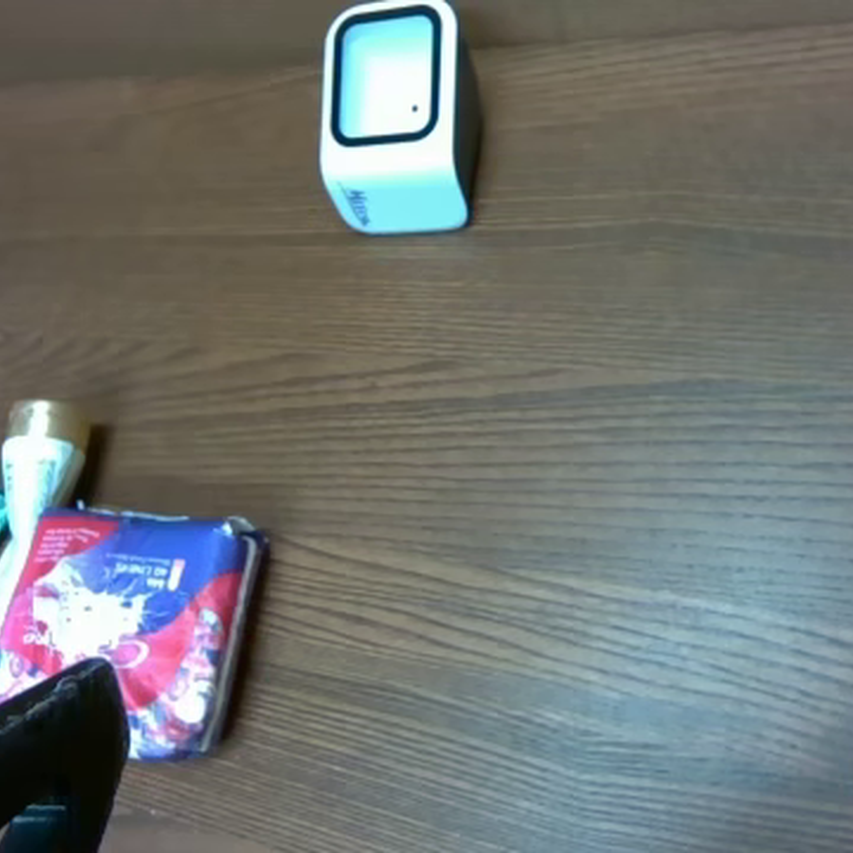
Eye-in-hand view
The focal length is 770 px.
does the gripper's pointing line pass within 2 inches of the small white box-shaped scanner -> Nope.
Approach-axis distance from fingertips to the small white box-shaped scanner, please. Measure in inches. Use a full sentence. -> Counting only the direction the gripper points, the small white box-shaped scanner is ahead of the jaw tips by 16.6 inches.
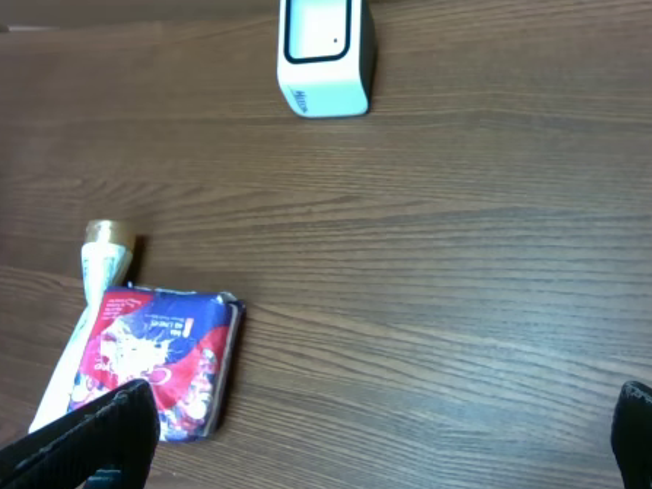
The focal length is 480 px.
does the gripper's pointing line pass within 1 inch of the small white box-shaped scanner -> Nope.
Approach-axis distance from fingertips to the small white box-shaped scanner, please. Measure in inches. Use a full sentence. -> Counting only the direction the gripper points, the small white box-shaped scanner is ahead of the jaw tips by 16.7 inches.
